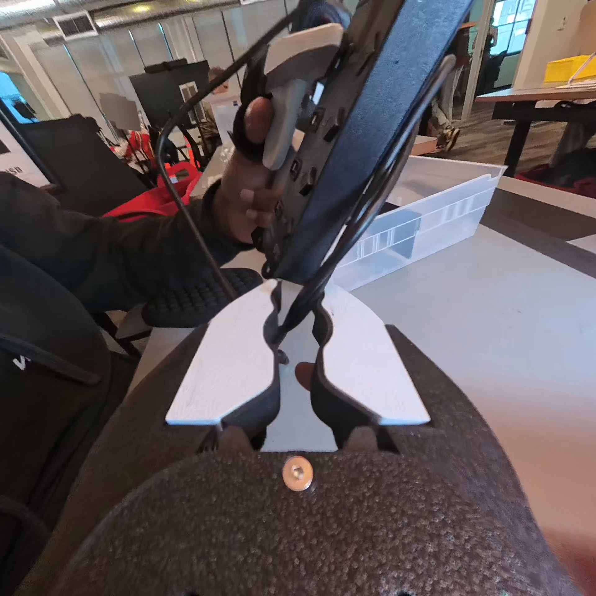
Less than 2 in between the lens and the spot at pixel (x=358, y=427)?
no

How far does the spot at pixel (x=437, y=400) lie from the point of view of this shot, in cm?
6.7 cm

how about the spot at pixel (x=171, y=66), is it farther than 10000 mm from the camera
no

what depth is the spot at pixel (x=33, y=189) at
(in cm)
31.1 cm

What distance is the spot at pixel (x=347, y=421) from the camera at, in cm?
6.8 cm

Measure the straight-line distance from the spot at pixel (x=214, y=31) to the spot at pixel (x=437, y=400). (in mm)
7335 mm

